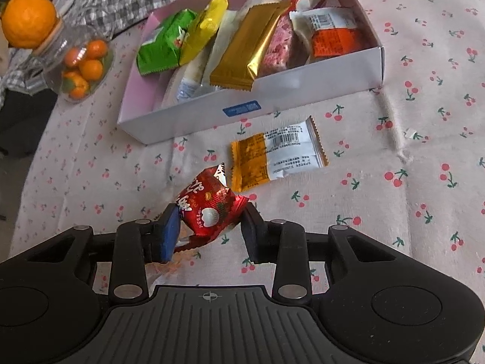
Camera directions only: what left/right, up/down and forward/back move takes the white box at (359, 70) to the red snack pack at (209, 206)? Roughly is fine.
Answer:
left: 4 inches, then down: 3 inches, then back: 2 inches
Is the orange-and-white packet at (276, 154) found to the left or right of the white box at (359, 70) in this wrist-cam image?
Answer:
left
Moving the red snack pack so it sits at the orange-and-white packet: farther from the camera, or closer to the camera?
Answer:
farther
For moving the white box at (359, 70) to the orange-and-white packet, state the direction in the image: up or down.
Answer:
down
